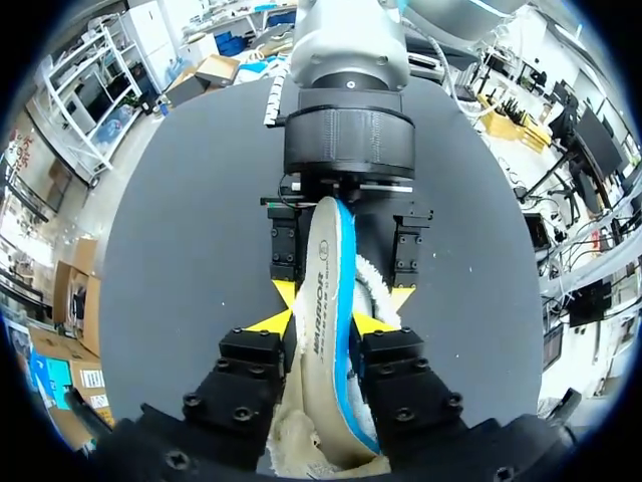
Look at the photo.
At what distance from the camera does the spot at (438, 204) appear? Report lengths in cm. No need to be exact.
about 22 centimetres
what's the real distance the insole at pixel (323, 272) to the spot at (450, 383)
Report lengths in cm. No need to be exact.
about 19 centimetres
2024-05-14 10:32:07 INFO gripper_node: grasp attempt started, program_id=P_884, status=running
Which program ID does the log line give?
P_884
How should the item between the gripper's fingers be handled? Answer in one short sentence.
Grip it lightly from both sides so it doesn't bend or slip.
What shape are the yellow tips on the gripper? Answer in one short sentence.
The yellow tips look roughly triangular.
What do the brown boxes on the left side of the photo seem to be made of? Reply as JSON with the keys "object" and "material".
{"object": "brown boxes", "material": "cardboard"}
how far away is the spot at (163, 105) from the camera in this shot
Report lengths in cm. No need to be exact.
about 100 centimetres
Which one is more distant from the lens: the insole at pixel (323, 272) or the spot at (274, 351)?
the insole at pixel (323, 272)
